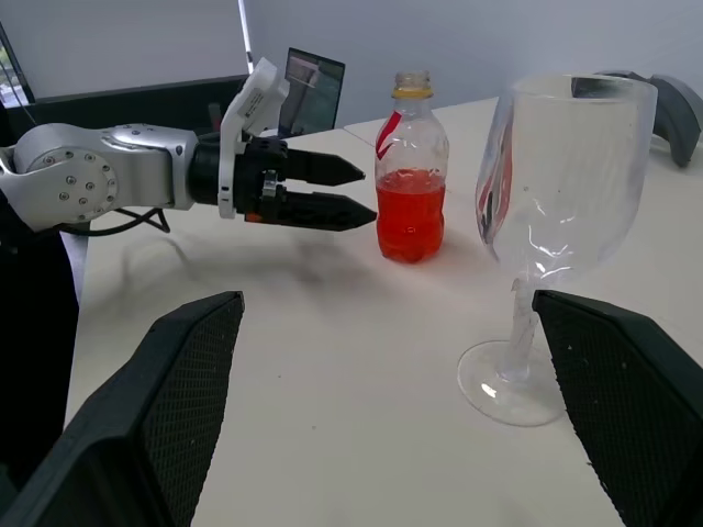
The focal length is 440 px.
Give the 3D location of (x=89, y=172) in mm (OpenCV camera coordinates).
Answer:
(-173, -62, 291)

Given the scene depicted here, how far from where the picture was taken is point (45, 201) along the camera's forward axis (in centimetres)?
28.7

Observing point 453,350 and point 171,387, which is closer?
point 171,387

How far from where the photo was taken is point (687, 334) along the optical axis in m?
0.29

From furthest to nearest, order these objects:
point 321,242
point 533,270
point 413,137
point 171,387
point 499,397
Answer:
1. point 321,242
2. point 413,137
3. point 499,397
4. point 533,270
5. point 171,387

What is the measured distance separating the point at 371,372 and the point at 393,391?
0.066 ft

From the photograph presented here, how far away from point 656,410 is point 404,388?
21.0cm

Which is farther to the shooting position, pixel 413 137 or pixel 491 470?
pixel 413 137

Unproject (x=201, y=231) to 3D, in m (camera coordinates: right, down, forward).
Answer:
(-0.147, -0.033, 0.444)

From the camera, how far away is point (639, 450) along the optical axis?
0.223 ft

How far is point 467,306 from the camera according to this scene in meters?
0.33

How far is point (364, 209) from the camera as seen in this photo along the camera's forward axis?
32.9 centimetres

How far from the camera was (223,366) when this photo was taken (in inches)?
3.45

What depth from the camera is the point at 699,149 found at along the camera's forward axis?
547 mm

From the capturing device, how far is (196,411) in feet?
0.24

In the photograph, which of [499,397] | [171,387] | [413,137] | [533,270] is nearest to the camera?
[171,387]

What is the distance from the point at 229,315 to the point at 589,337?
0.236ft

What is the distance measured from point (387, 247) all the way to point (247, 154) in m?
0.14

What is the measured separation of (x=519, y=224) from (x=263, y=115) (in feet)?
0.65

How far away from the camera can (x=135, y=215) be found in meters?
0.47

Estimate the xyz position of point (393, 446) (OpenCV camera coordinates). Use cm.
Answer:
(2.7, 9.9, 23.4)

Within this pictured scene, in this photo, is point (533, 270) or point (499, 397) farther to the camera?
point (499, 397)

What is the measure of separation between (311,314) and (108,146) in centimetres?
18.7
